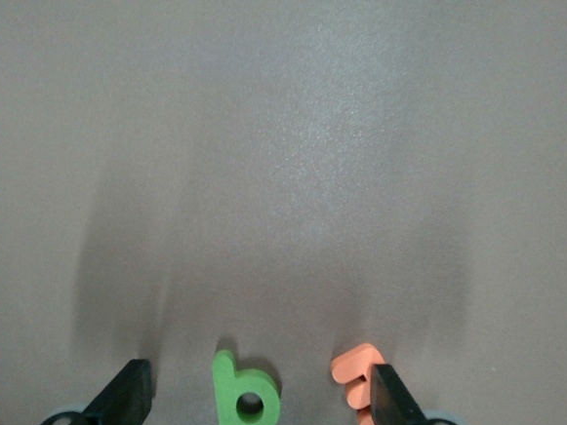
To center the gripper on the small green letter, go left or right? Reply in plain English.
Aligning the TCP with the small green letter requires a shift to the left.
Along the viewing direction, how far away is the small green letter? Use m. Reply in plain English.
The estimated depth of the small green letter from the camera is 0.144 m.
